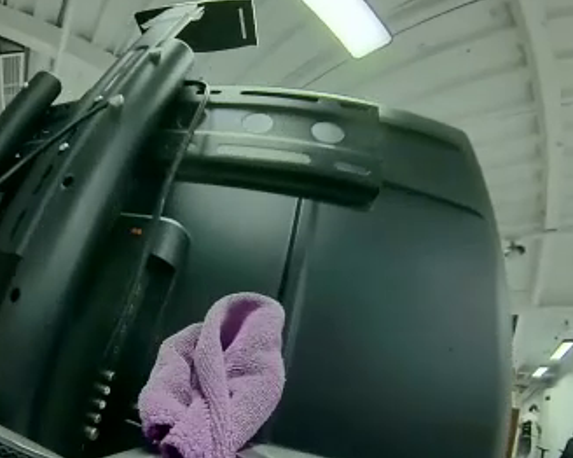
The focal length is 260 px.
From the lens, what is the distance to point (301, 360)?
0.220m

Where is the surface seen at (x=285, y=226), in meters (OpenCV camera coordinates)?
(-0.001, -0.003, 0.301)

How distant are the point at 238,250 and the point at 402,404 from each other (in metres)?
0.220

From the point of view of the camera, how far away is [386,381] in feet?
0.718

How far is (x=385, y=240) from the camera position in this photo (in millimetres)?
305

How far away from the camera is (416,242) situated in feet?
1.019

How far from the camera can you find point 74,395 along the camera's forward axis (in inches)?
5.61

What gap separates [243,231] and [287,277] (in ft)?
0.233

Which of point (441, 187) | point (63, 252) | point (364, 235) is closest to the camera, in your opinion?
point (63, 252)

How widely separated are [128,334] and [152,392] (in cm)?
16.4

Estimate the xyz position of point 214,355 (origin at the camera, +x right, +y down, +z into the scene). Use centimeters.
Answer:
(-2.8, 5.1, 9.6)

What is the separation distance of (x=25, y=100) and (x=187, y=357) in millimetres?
407

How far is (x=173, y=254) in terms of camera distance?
0.251 m

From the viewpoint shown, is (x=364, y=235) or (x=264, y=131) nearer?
(x=264, y=131)

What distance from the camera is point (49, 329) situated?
11.3cm

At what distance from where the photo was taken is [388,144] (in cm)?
40.5

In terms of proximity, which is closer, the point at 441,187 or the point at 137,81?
the point at 137,81
